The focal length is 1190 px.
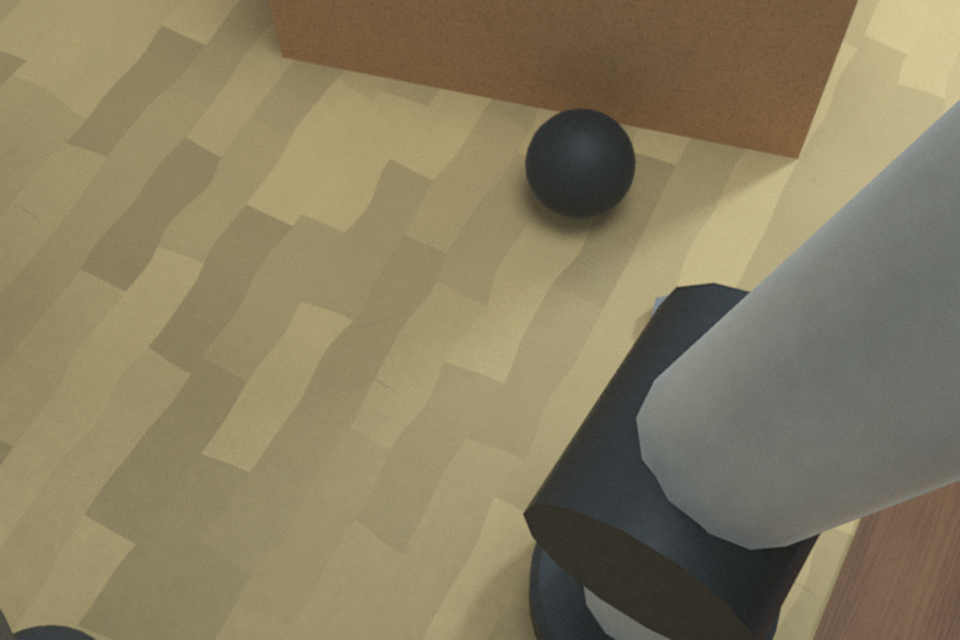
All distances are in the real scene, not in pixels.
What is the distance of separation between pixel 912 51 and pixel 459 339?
31.8 centimetres

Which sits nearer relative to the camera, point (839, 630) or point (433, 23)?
point (433, 23)

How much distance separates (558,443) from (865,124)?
0.259m

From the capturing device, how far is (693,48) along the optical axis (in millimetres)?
599

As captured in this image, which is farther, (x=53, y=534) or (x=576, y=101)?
(x=576, y=101)

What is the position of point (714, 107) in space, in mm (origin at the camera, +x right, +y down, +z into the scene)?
(125, -113, 635)

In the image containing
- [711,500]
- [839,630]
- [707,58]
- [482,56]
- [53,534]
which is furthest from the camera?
[839,630]

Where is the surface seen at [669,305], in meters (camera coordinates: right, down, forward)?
(0.063, -0.005, 0.396)

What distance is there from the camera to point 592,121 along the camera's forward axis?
0.601 meters

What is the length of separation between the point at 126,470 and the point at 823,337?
0.422 m

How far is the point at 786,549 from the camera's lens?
0.355 m

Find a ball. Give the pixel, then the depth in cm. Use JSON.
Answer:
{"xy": [580, 164], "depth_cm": 59.4}

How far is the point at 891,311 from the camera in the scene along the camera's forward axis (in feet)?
0.715

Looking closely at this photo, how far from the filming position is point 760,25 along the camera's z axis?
1.880 feet

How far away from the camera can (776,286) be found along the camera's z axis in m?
0.271

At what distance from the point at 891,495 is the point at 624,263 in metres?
0.363

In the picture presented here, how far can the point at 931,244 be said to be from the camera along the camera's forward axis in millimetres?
202

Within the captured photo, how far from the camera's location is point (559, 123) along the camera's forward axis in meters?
0.603
